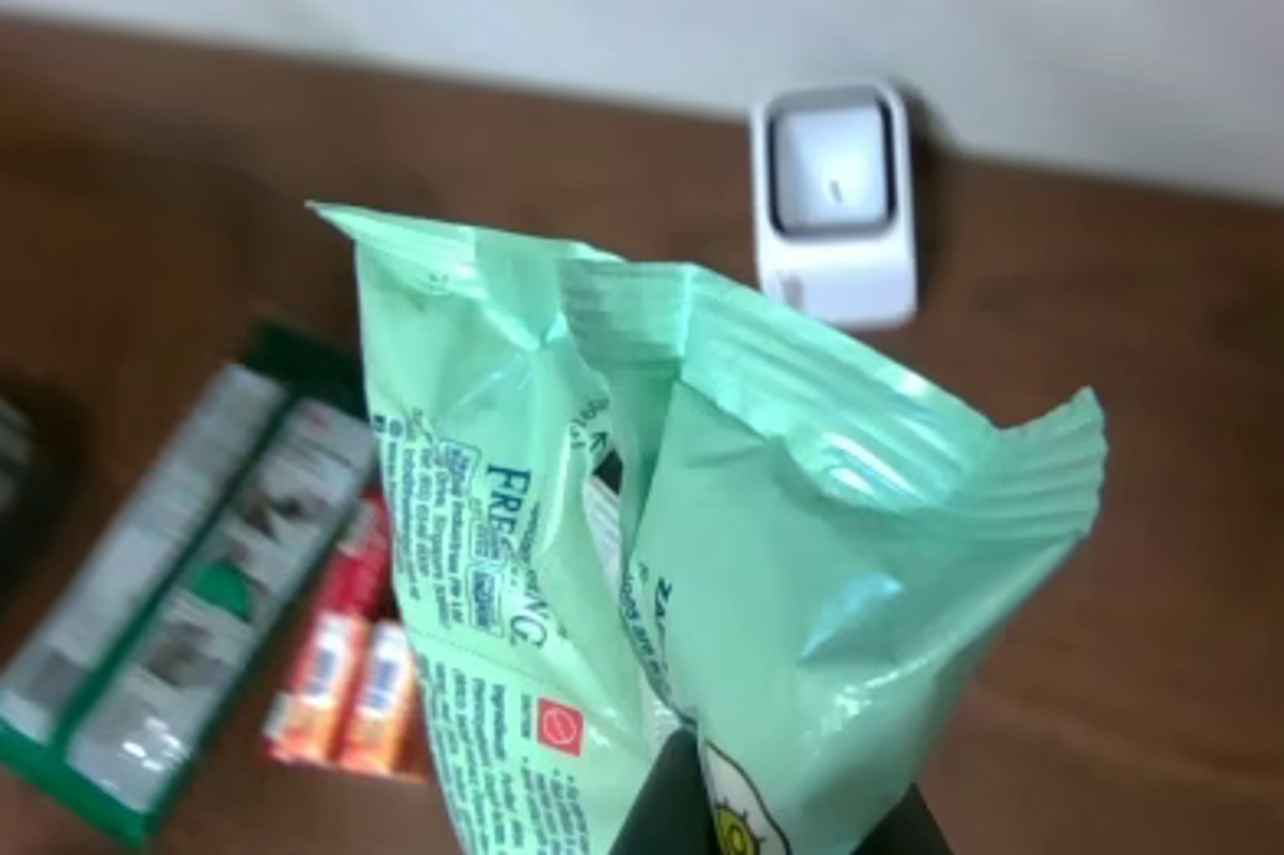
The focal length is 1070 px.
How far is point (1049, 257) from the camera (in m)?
0.641
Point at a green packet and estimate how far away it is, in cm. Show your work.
Position in the image: (96, 712)
Endpoints: (48, 792), (335, 349)
Apparent size = sqrt((335 - 48)^2 + (792 - 349)^2) = 528 px
True size: about 29.5 cm
Depth = focal length * true size / apparent size = 1070 * 29.5 / 528 = 59.8 cm
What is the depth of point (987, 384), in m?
0.613
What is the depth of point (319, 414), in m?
0.656
